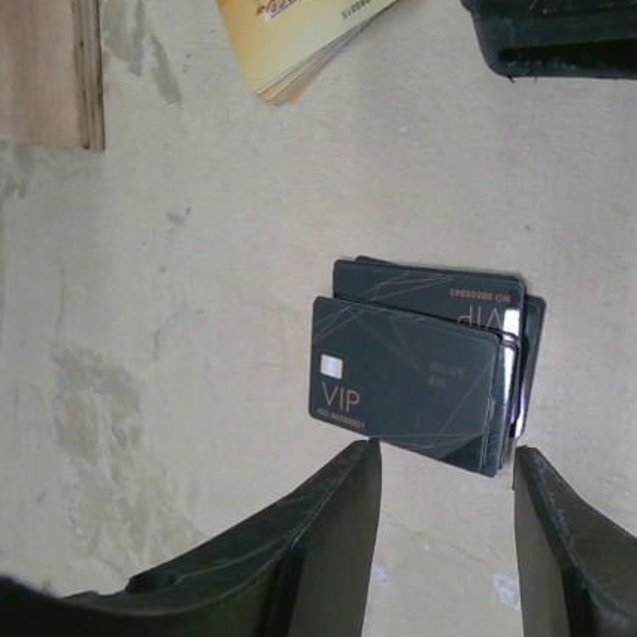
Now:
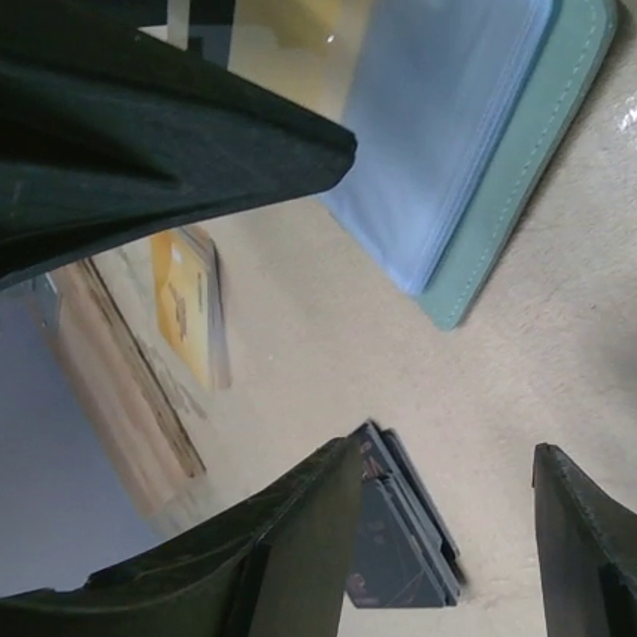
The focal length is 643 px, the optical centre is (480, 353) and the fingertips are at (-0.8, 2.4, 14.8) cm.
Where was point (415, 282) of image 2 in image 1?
out of view
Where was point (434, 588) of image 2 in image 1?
[479, 454]
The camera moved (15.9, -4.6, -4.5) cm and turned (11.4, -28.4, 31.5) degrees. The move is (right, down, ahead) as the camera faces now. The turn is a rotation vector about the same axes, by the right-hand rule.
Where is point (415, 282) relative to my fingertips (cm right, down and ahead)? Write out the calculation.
Same point in image 1: out of view, so can't triangulate
Depth by eye ~ 18.9 cm
Right of the camera = (x - centre x) * depth / focal length = (415 - 480) * 18.9 / 643 = -1.9 cm
Down from the camera = (y - centre y) * depth / focal length = (282 - 353) * 18.9 / 643 = -2.1 cm
From the fingertips = (right, down, depth) - fingertips = (-1.9, -2.1, 18.9) - (-0.8, 2.4, 14.8) = (-1.1, -4.5, 4.1) cm
Would closing now pinch that exact spot? no
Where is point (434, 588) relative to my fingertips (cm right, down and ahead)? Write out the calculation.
Same point in image 1: (479, 454)
Lens distortion: small
With the camera's turn undone = (479, 454) rotated by (-11.4, 28.4, -31.5) degrees = (929, 497)
Disparity in x = 929 - 434 = 495 px
Pixels from centre = 929 - 480 = 449 px
Depth = (focal length * move right - pixels from centre * move ahead) / disparity = (643 * 15.9 - 449 * (-4.5)) / 495 = (10223.7 - (-2020.5)) / 495 = 12244.2 / 495 = 24.7 cm
Right of the camera = (x - centre x) * depth / focal length = (434 - 480) * 24.7 / 643 = -1.8 cm
Down from the camera = (y - centre y) * depth / focal length = (588 - 353) * 24.7 / 643 = 9.0 cm
From the fingertips = (right, down, depth) - fingertips = (-1.8, 9.0, 24.7) - (-0.8, 2.4, 14.8) = (-1.0, 6.6, 9.9) cm
Would closing now pinch that exact spot? no
